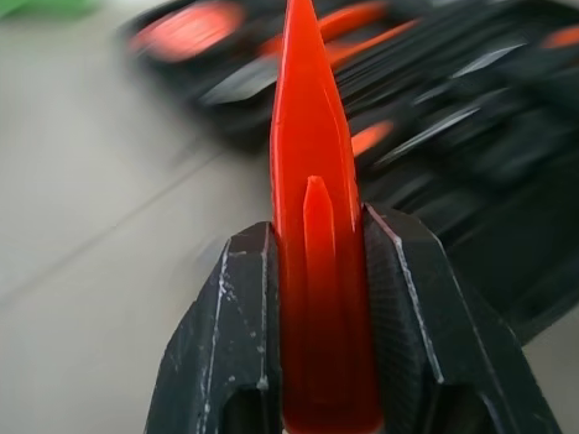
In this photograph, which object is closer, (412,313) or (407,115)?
(412,313)

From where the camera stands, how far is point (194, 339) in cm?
6.4

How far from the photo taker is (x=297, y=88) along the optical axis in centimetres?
10.8

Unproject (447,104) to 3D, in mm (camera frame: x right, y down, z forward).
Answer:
(82, -59, 255)

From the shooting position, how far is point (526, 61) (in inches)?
11.02

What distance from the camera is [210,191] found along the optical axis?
0.777 ft

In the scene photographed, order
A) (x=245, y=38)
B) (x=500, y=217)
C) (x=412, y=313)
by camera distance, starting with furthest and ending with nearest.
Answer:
(x=245, y=38) → (x=500, y=217) → (x=412, y=313)

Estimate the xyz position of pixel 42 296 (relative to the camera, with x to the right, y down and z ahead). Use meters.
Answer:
(-0.103, 0.033, 0.200)

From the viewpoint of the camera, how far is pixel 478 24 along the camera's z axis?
30.1cm

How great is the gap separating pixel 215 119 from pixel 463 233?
0.14 m

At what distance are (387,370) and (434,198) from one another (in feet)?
0.50

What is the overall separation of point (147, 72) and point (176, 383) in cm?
27.6

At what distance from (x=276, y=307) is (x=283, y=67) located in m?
0.06

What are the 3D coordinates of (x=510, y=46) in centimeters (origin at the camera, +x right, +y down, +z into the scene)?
(13.2, -10.3, 29.1)

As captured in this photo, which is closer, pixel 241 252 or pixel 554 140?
pixel 241 252

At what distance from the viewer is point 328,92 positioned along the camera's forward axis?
0.11 meters

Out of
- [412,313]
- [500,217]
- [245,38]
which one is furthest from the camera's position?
[245,38]

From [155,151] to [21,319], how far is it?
4.15 inches

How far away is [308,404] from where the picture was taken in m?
0.08

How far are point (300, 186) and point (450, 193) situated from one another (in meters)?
0.14

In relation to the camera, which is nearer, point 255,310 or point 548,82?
point 255,310

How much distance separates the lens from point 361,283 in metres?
0.08

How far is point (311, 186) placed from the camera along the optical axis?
93mm
